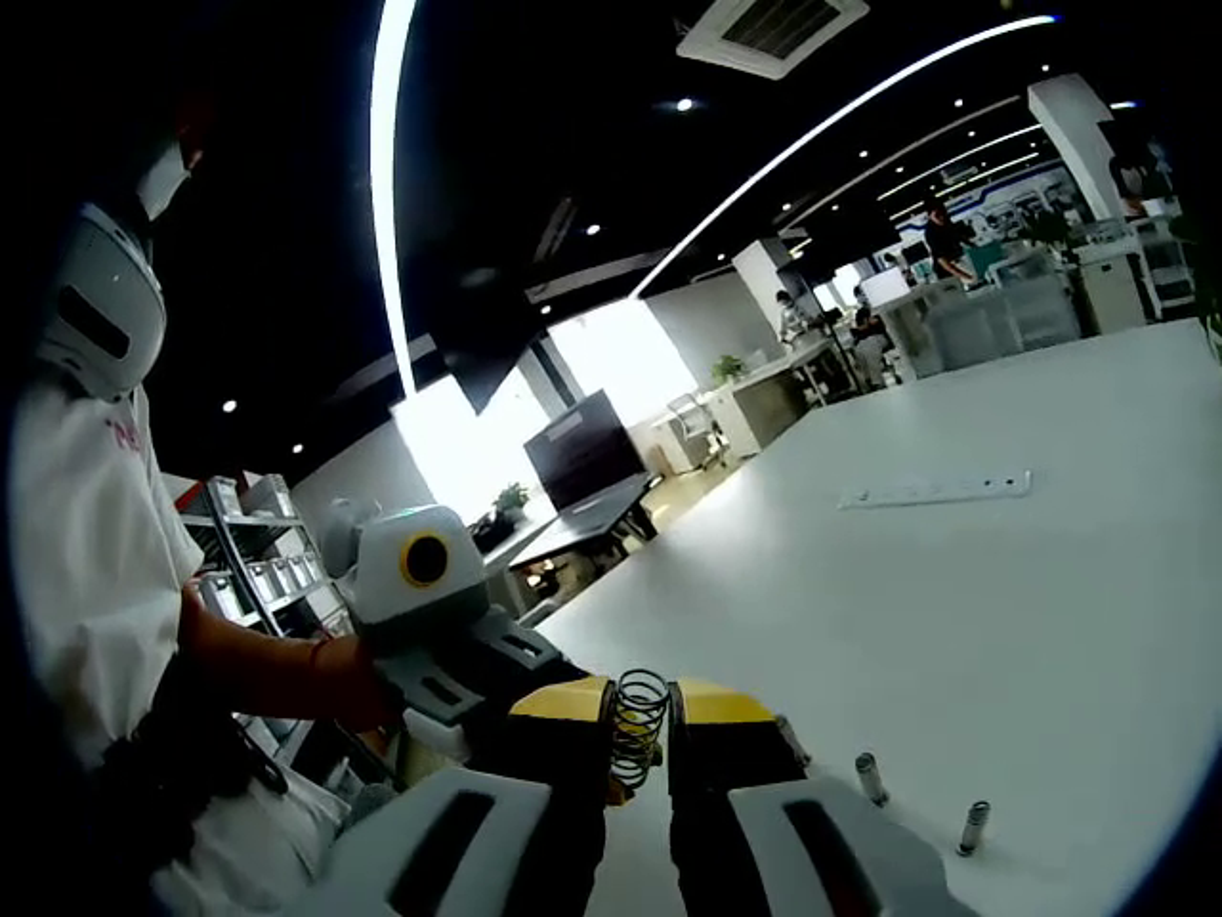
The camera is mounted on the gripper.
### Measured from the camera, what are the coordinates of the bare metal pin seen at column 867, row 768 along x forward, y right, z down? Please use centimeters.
15.4, 13.1, 15.4

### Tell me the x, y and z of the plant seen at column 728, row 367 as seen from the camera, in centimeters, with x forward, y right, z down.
443.0, 114.4, -139.2

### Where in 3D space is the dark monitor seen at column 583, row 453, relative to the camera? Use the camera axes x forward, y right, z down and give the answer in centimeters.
104.1, -11.8, -9.0

